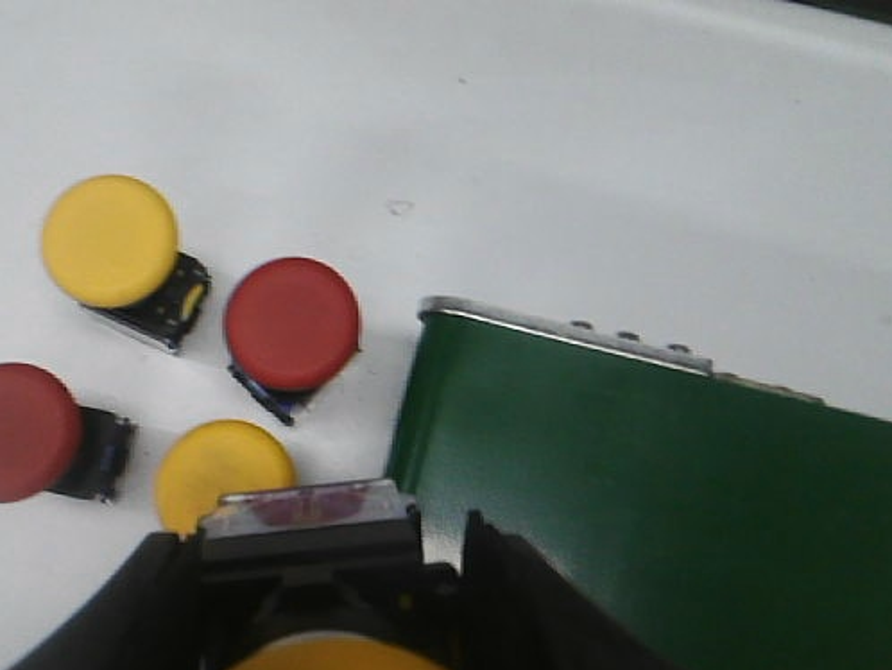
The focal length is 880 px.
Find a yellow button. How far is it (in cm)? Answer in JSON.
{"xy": [108, 231], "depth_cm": 24.7}
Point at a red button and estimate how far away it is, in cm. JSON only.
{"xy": [9, 429], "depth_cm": 23.7}
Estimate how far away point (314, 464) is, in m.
0.31
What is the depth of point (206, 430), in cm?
23.8
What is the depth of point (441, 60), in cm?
33.4
